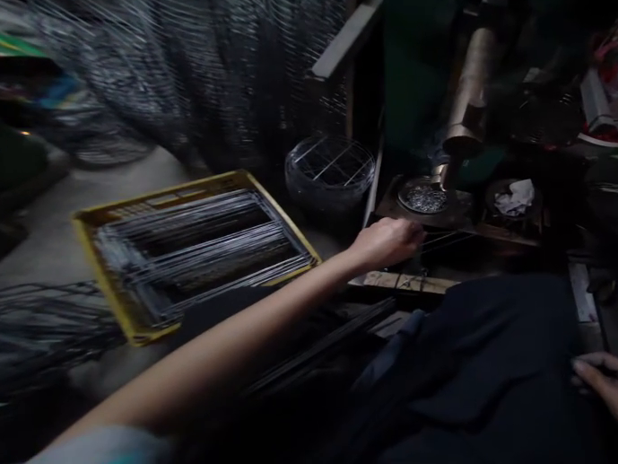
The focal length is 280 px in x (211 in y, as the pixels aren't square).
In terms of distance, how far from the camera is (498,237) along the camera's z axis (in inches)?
28.61

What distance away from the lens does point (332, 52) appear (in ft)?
1.19

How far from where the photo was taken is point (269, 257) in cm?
114.1

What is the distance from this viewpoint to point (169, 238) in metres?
1.25

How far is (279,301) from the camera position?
0.35 metres

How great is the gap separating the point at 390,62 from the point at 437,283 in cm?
74.9

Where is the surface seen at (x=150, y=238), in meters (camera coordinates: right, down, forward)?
(-0.410, 0.009, 1.207)

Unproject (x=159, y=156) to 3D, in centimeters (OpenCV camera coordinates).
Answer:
(-48.1, -37.3, 138.3)

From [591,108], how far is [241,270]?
1146mm

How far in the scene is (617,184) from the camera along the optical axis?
501 millimetres

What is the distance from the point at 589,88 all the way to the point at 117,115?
132.8 centimetres

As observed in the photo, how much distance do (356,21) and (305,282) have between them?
47.0cm

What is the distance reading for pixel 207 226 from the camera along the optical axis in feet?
3.97

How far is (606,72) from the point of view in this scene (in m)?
0.30

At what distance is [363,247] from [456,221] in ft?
1.94

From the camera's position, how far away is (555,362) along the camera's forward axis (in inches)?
12.06

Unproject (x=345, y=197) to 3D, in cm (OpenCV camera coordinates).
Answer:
(8.9, -12.9, 88.6)

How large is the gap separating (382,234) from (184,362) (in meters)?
0.22
